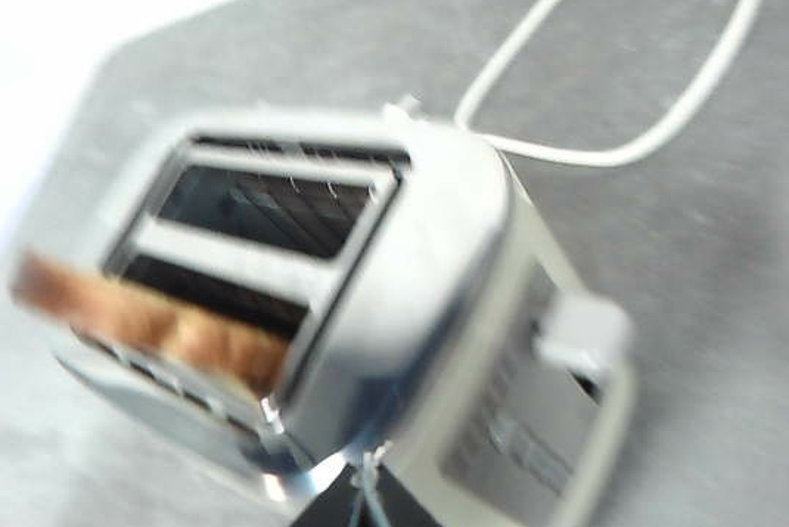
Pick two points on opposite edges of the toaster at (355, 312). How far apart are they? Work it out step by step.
Actual size ≈ 28.8 cm
Endpoints: (96, 226), (632, 405)
Apparent size = √((632 − 96)² + (405 − 226)²) = 565 px
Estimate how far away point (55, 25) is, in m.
0.932
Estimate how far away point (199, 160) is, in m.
0.327
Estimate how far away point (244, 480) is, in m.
0.230
